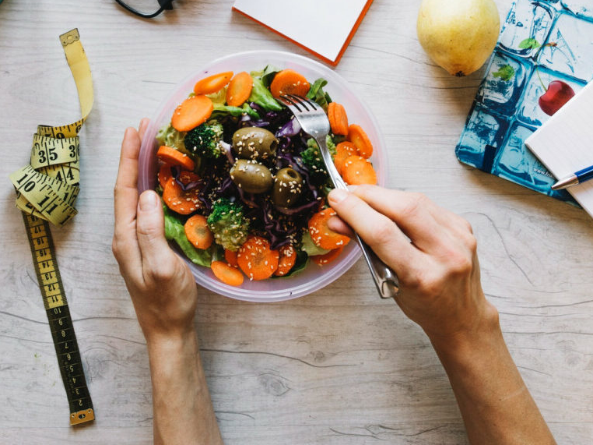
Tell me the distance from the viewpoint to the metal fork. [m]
0.526 meters
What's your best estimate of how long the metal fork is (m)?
0.160 meters
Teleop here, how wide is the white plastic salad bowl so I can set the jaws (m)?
0.199 meters
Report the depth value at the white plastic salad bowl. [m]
0.590 meters
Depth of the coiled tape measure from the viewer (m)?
0.582 meters
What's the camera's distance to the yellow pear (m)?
0.551 meters
